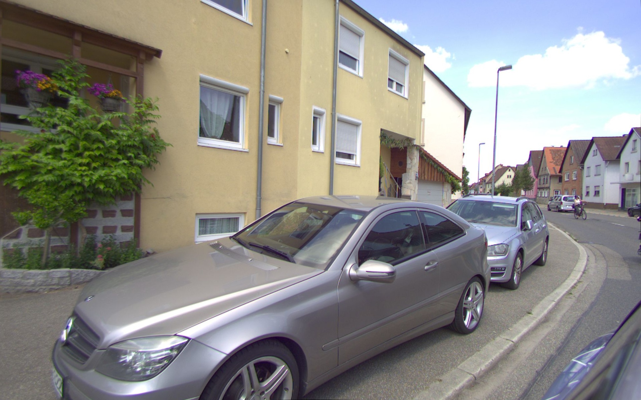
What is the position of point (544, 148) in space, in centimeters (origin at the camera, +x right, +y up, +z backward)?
(5341, 1068, -7759)

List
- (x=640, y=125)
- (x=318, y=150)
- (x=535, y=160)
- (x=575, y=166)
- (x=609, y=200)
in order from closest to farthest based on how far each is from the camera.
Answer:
(x=318, y=150) → (x=640, y=125) → (x=609, y=200) → (x=575, y=166) → (x=535, y=160)

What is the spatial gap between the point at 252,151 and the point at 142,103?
266 cm

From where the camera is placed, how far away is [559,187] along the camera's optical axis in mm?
65047

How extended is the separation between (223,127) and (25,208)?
4923 millimetres

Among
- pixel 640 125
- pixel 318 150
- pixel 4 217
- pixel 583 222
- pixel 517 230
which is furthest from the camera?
pixel 640 125

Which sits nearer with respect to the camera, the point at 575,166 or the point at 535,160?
the point at 575,166

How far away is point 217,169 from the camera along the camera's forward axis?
6902 mm

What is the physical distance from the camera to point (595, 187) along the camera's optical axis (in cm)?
4605

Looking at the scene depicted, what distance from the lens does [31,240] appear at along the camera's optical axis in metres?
4.58

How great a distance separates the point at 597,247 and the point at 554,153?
2771 inches

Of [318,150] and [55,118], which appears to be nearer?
[55,118]

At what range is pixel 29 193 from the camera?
14.2ft

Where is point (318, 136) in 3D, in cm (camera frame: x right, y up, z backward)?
(5, 160, -928)

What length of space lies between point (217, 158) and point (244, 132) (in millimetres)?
977

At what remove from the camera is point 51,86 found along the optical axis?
4.67m

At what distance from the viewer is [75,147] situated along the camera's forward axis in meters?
4.77

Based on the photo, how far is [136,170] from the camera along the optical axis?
16.6 feet

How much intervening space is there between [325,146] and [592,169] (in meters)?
55.4

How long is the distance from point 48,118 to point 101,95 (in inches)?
32.2

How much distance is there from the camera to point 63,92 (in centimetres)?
468

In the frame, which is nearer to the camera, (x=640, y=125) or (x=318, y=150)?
(x=318, y=150)

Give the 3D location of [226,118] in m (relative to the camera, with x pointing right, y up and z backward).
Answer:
(-2.37, 1.96, -8.72)
